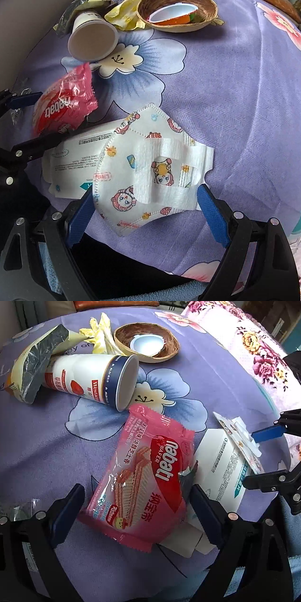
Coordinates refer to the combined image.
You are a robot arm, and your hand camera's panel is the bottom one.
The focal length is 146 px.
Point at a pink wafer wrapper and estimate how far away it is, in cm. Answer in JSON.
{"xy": [142, 473], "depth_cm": 10.2}
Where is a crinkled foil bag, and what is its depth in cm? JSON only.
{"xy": [30, 364], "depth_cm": 10.3}
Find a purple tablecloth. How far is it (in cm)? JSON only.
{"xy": [21, 447], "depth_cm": 12.5}
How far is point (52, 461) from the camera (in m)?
0.127
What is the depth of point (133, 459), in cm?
10.7
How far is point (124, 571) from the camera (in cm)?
10.2
